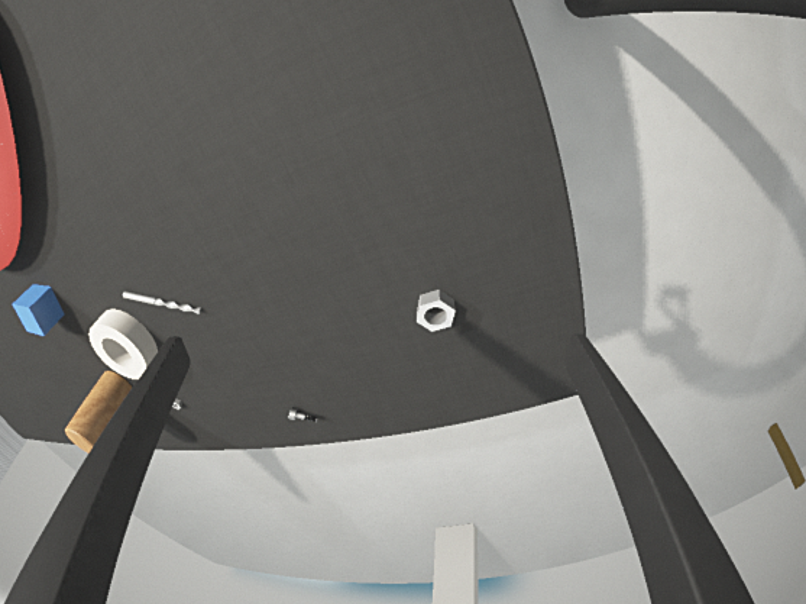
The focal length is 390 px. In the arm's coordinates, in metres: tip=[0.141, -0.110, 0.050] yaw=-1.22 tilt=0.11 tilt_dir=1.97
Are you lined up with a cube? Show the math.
Cube: pixel (38, 309)
Where the gripper would land: (398, 201)
Gap right in the picture ≈ -0.296 m
Gap up in the picture ≈ -0.082 m
Picture right, in the arm's axes = (cos(yaw), sin(yaw)) = (cos(-1.22), sin(-1.22)) = (0.344, -0.939)
Picture up, in the arm's axes = (-sin(yaw), cos(yaw)) = (0.939, 0.344)
Move = gap right * picture right + gap up * picture up = -0.296 * (0.344, -0.939) + (-0.082) * (0.939, 0.344) = (-0.179, 0.250) m
Target = tip + move = (0.141, -0.110) + (-0.179, 0.250) = (-0.038, 0.140) m
Length of the move = sqrt((-0.179)^2 + 0.250^2) = 0.307 m
Lined up (within 0.02 m)? 0.307 >= 0.02, so no
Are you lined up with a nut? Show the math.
Nut: pixel (439, 317)
Where the gripper would land: (398, 201)
Gap right in the picture ≈ 0.026 m
Gap up in the picture ≈ -0.067 m
Picture right, in the arm's axes = (cos(yaw), sin(yaw)) = (cos(-1.22), sin(-1.22)) = (0.344, -0.939)
Picture up, in the arm's axes = (-sin(yaw), cos(yaw)) = (0.939, 0.344)
Move = gap right * picture right + gap up * picture up = 0.026 * (0.344, -0.939) + (-0.067) * (0.939, 0.344) = (-0.054, -0.047) m
Target = tip + move = (0.141, -0.110) + (-0.054, -0.047) = (0.087, -0.157) m
Length of the move = sqrt((-0.054)^2 + (-0.047)^2) = 0.072 m
Lined up (within 0.02 m)? 0.072 >= 0.02, so no
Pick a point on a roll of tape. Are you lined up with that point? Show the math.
Roll of tape: pixel (128, 336)
Where the gripper would land: (398, 201)
Gap right in the picture ≈ -0.194 m
Gap up in the picture ≈ -0.098 m
Picture right, in the arm's axes = (cos(yaw), sin(yaw)) = (cos(-1.22), sin(-1.22)) = (0.344, -0.939)
Picture up, in the arm's axes = (-sin(yaw), cos(yaw)) = (0.939, 0.344)
Move = gap right * picture right + gap up * picture up = -0.194 * (0.344, -0.939) + (-0.098) * (0.939, 0.344) = (-0.159, 0.148) m
Target = tip + move = (0.141, -0.110) + (-0.159, 0.148) = (-0.018, 0.038) m
Length of the move = sqrt((-0.159)^2 + 0.148^2) = 0.217 m
Lined up (within 0.02 m)? 0.217 >= 0.02, so no
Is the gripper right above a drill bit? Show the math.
Drill bit: pixel (159, 302)
Where the gripper would land: (398, 201)
Gap right in the picture ≈ -0.161 m
Gap up in the picture ≈ -0.073 m
Picture right, in the arm's axes = (cos(yaw), sin(yaw)) = (cos(-1.22), sin(-1.22)) = (0.344, -0.939)
Picture up, in the arm's axes = (-sin(yaw), cos(yaw)) = (0.939, 0.344)
Move = gap right * picture right + gap up * picture up = -0.161 * (0.344, -0.939) + (-0.073) * (0.939, 0.344) = (-0.124, 0.126) m
Target = tip + move = (0.141, -0.110) + (-0.124, 0.126) = (0.017, 0.016) m
Length of the move = sqrt((-0.124)^2 + 0.126^2) = 0.177 m
Lined up (within 0.02 m)? 0.177 >= 0.02, so no
